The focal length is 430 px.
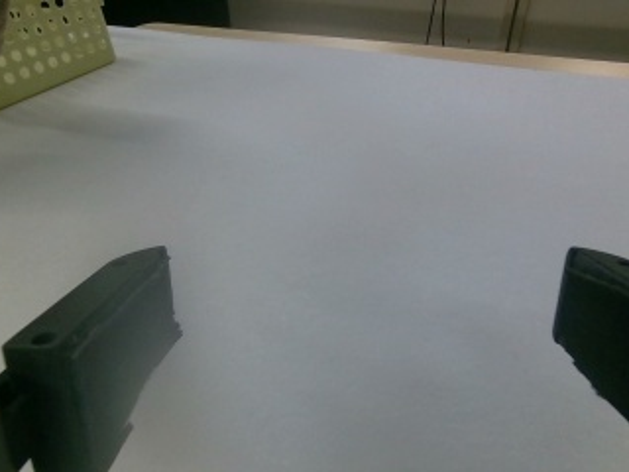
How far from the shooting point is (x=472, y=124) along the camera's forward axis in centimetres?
30.6

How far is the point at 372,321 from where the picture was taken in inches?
7.26

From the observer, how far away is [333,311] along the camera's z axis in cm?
19.1

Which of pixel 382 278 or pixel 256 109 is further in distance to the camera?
pixel 256 109

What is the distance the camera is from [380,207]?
243 mm

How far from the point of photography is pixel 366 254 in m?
0.216

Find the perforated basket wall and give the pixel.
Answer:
(8, 59)

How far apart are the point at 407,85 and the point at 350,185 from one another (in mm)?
153

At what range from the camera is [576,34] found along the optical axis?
1241 millimetres

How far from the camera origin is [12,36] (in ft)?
1.268

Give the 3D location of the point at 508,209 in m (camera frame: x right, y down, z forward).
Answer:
(0.107, -0.015, 0.233)

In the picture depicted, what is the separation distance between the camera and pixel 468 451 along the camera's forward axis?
5.55 inches

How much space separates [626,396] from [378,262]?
13.6 centimetres

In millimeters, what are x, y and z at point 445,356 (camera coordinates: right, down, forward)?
(52, 48, 168)

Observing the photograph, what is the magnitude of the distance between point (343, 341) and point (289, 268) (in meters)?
0.051

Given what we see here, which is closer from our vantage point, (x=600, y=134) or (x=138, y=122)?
(x=600, y=134)

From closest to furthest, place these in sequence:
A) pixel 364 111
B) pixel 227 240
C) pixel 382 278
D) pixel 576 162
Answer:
pixel 382 278
pixel 227 240
pixel 576 162
pixel 364 111

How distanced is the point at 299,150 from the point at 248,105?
94 millimetres
